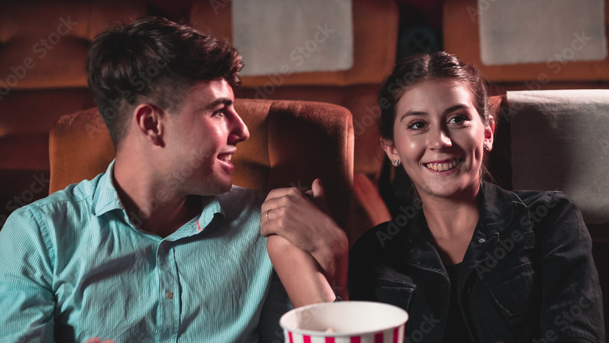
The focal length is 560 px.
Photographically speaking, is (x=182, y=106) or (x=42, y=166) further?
(x=42, y=166)

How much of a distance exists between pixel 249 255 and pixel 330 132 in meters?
0.37

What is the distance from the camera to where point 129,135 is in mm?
1159

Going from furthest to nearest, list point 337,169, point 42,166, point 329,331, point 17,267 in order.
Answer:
1. point 42,166
2. point 337,169
3. point 17,267
4. point 329,331

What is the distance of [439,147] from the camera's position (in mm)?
1137

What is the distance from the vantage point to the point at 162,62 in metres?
1.11

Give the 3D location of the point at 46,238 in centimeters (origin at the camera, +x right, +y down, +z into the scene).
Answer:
(-46, 12, 103)

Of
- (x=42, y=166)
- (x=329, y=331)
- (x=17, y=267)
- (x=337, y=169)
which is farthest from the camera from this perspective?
(x=42, y=166)

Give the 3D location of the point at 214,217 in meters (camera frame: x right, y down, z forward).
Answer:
(-0.18, 0.09, 1.14)

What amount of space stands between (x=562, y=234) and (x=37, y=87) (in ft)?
6.78

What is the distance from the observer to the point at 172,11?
262 centimetres

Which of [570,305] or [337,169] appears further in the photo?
[337,169]

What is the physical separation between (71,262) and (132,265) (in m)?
0.10

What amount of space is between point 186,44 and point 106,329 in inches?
21.7

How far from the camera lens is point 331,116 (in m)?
1.35

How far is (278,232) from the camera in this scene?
1.01 meters

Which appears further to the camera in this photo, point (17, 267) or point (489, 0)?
point (489, 0)

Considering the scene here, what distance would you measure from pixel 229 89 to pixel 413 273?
0.54 m

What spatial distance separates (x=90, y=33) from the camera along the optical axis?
7.59 ft

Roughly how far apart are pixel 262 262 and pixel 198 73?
0.40 meters

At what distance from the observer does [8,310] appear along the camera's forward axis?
954 mm

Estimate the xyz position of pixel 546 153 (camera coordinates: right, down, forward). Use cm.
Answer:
(58, -4, 132)

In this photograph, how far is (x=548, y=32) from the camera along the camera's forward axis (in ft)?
6.93
